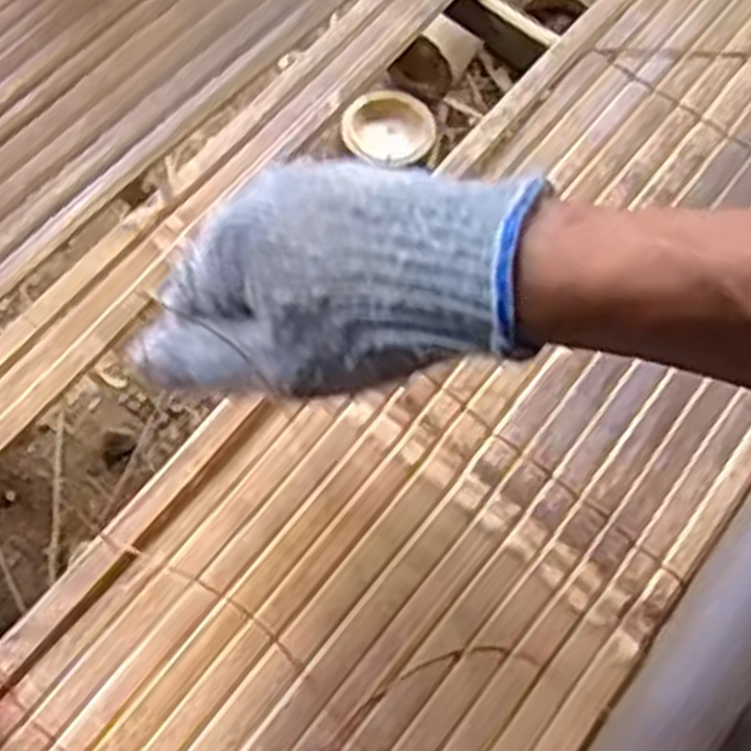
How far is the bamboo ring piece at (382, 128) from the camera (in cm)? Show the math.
Edges: (338, 128), (439, 128)
True size ≈ 8.6 cm
Apparent size = 439 - 338 = 101 px
Focal length ≈ 1140 px
Depth = focal length × true size / apparent size = 1140 × 8.6 / 101 = 97.1 cm
